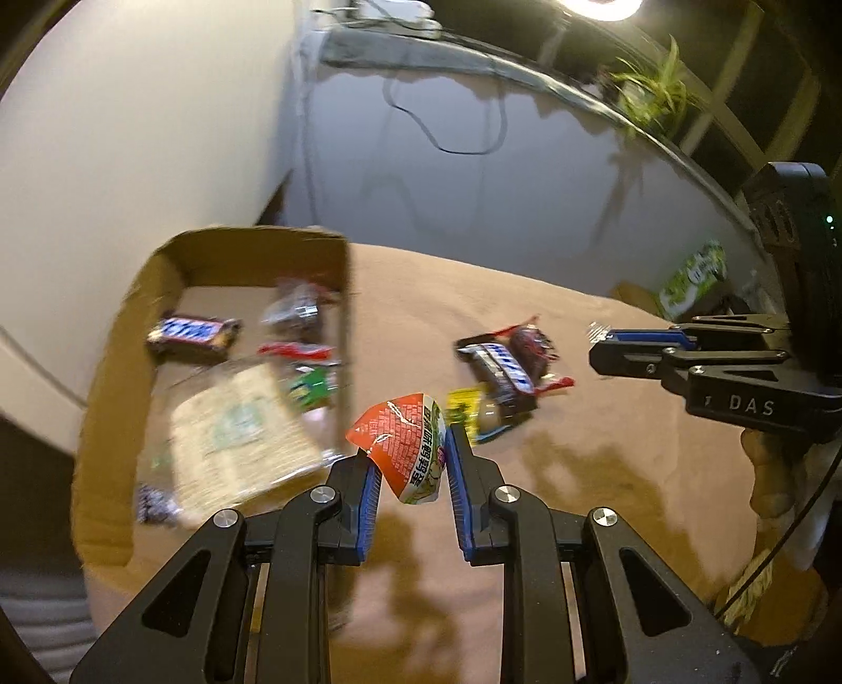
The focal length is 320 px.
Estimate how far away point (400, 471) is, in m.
0.097
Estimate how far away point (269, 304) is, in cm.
25.4
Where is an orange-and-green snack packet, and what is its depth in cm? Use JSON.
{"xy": [402, 452], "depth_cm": 9.9}
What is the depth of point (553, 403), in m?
0.268
